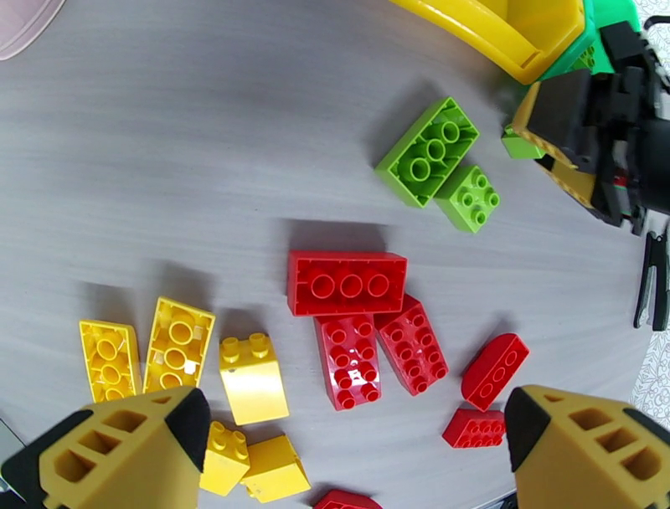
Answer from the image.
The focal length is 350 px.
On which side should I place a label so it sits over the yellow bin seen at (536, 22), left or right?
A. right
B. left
A
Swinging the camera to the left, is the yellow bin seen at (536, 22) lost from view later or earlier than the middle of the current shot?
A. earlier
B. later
A
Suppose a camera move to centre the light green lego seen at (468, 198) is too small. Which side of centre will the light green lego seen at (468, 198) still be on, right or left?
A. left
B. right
B
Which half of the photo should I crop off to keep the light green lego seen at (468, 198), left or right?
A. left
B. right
A
